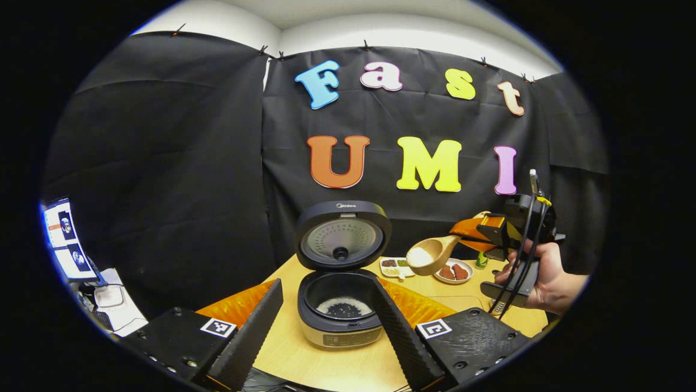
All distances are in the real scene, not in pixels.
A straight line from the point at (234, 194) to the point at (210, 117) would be 445 mm long.
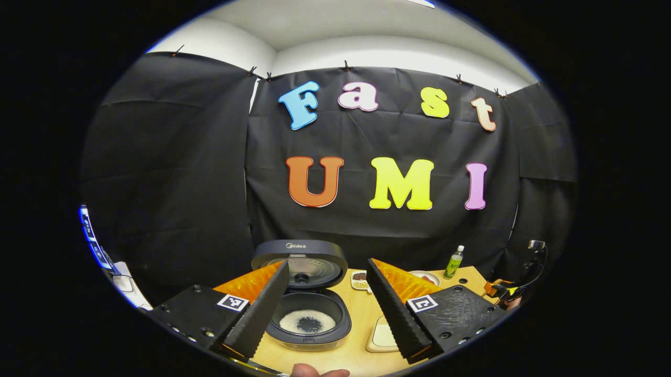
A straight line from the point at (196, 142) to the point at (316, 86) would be 760 mm long.
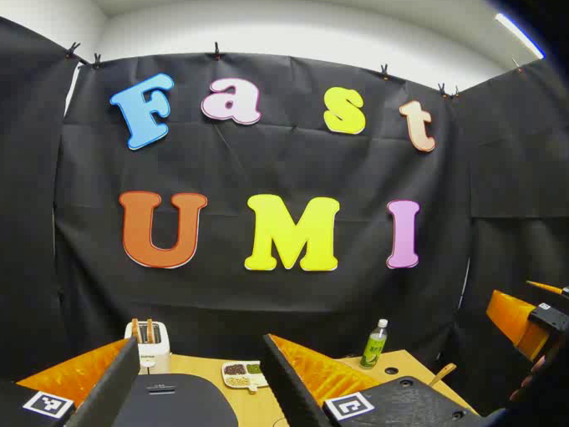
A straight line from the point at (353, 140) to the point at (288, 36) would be 708 mm long.
